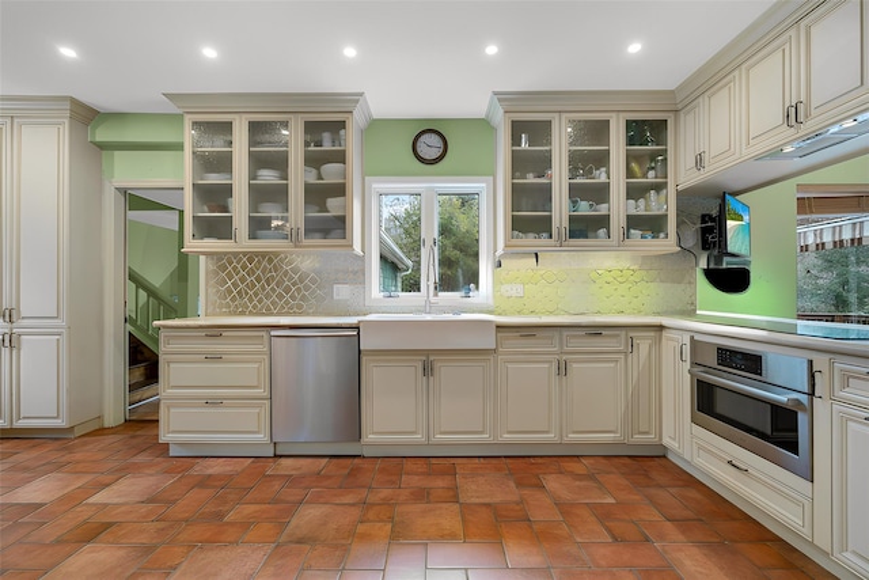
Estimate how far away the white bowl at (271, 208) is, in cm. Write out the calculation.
Opposite edges: (258, 208), (283, 208)
Real size ≈ 18.7 cm
Size in pixels = 283 − 258 = 25 px
Focal length ≈ 420 px
Depth = focal length × real size ÷ size in pixels = 420 × 18.7 ÷ 25 = 314.2 cm
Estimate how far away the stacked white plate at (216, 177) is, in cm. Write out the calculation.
Opposite edges: (201, 176), (231, 176)
Real size ≈ 22.8 cm
Size in pixels = 231 − 201 = 30 px
Depth = focal length × real size ÷ size in pixels = 420 × 22.8 ÷ 30 = 319.2 cm
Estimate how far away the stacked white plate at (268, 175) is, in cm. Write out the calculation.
Opposite edges: (255, 174), (281, 174)
Real size ≈ 19.2 cm
Size in pixels = 281 − 255 = 26 px
Depth = focal length × real size ÷ size in pixels = 420 × 19.2 ÷ 26 = 310.2 cm
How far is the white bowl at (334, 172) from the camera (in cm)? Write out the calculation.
Opposite edges: (319, 171), (345, 171)
Real size ≈ 19.6 cm
Size in pixels = 345 − 319 = 26 px
Depth = focal length × real size ÷ size in pixels = 420 × 19.6 ÷ 26 = 316.6 cm
